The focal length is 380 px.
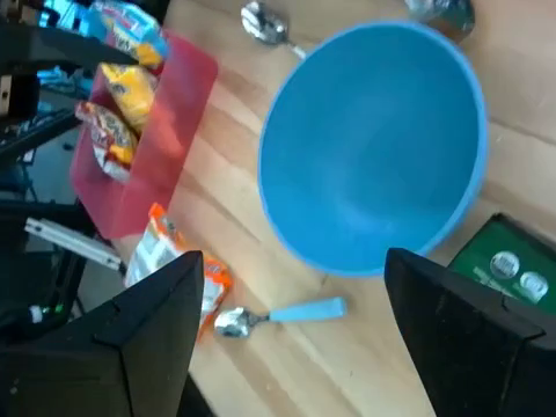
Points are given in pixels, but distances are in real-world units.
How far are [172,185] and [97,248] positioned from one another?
0.639 feet

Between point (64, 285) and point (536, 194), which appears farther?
point (64, 285)

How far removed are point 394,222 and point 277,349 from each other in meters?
0.162

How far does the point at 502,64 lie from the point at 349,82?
9.4cm

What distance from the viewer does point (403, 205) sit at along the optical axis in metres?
0.263

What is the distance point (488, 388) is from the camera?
72mm

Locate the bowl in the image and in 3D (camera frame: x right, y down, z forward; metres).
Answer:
(372, 144), at (0.069, -0.047, 0.280)

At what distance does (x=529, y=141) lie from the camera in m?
0.223

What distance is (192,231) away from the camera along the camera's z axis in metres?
0.443

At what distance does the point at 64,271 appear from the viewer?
0.690 m

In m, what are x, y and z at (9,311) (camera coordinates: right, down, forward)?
(-0.479, 0.183, 0.658)

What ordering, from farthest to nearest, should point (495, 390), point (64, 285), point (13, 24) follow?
point (64, 285) → point (13, 24) → point (495, 390)

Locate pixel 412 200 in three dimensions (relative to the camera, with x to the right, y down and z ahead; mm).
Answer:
(91, -5, 259)

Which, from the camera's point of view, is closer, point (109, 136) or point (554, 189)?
point (554, 189)

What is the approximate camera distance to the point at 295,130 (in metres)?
0.279

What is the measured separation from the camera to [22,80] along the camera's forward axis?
0.244 metres

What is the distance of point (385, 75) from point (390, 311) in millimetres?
163

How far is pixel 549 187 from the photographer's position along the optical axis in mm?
215
